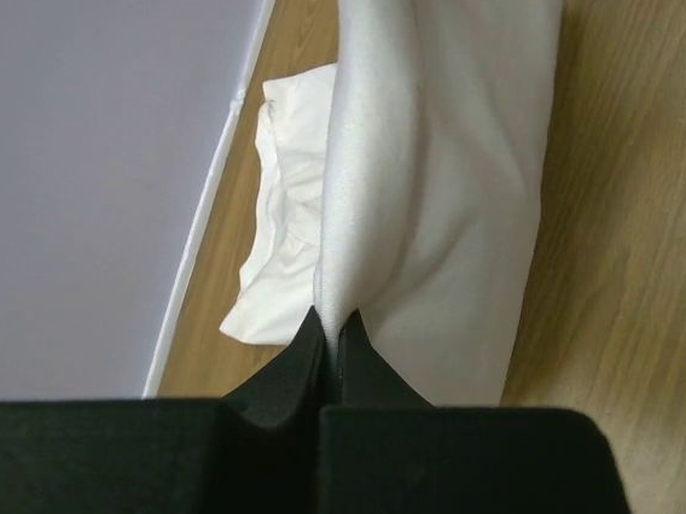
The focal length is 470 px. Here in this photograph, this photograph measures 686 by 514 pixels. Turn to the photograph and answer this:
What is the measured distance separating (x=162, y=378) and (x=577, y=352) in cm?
43.6

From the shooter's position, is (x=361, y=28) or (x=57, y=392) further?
(x=57, y=392)

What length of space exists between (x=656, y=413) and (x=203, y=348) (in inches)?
15.37

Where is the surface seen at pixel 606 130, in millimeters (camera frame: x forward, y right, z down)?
(252, 144, -69)

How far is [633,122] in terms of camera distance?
0.799ft

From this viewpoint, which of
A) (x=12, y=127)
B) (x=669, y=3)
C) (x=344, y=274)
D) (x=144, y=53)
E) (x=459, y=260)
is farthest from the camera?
(x=144, y=53)

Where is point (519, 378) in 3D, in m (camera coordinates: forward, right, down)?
(0.266, 0.101, 0.069)

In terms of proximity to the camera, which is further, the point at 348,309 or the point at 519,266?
the point at 519,266

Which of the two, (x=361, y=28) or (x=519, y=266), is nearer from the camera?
(x=361, y=28)

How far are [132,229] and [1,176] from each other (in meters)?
0.120

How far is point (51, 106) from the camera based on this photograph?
1.339 feet

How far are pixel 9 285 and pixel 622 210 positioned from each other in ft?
1.598

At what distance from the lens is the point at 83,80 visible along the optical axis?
418 mm

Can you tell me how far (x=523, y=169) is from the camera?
193 mm

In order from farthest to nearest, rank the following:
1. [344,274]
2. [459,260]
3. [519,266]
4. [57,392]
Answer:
[57,392]
[519,266]
[459,260]
[344,274]

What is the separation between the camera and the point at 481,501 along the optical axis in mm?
29

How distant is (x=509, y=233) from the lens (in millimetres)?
186

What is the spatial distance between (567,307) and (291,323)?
0.647ft

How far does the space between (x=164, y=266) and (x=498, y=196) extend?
432 millimetres

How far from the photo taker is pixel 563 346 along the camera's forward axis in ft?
0.828

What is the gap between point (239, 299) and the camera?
1.330 feet

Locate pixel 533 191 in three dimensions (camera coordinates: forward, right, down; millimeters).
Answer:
(198, 81, -28)

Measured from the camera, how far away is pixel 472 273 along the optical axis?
17.2cm
